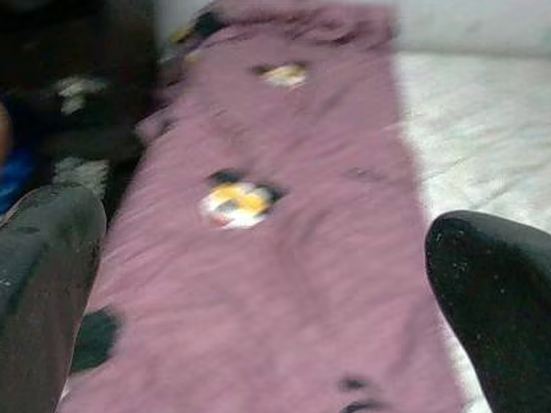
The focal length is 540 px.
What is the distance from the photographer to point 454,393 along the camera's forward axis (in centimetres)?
51.2

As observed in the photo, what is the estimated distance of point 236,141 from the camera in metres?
0.893

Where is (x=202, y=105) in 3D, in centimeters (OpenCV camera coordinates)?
(-13.6, -18.6, 98.1)

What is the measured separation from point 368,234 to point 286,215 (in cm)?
11.1

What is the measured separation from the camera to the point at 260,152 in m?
0.866

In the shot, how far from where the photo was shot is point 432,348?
21.66 inches

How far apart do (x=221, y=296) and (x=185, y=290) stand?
0.042m

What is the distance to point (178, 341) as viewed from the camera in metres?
0.543

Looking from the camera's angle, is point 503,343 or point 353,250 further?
point 353,250

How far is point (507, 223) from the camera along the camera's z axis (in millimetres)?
89

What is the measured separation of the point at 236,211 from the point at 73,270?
0.664 m

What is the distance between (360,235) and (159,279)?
0.849 ft

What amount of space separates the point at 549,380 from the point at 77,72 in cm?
111.2

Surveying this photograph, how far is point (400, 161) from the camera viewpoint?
856 mm

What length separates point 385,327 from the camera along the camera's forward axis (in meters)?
0.571

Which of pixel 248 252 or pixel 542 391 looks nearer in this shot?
pixel 542 391

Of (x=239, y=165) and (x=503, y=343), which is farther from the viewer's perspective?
(x=239, y=165)

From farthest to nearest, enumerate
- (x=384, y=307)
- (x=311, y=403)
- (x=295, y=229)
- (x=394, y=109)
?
(x=394, y=109)
(x=295, y=229)
(x=384, y=307)
(x=311, y=403)

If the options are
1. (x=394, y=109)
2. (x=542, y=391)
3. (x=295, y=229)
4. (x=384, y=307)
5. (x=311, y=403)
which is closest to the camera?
(x=542, y=391)

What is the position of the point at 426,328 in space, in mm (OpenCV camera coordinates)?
(154, 125, 573)

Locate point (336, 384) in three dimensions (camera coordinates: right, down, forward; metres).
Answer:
(0.055, 0.163, 0.506)

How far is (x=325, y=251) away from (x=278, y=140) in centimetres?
28.4

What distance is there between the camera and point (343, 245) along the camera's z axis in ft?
2.244
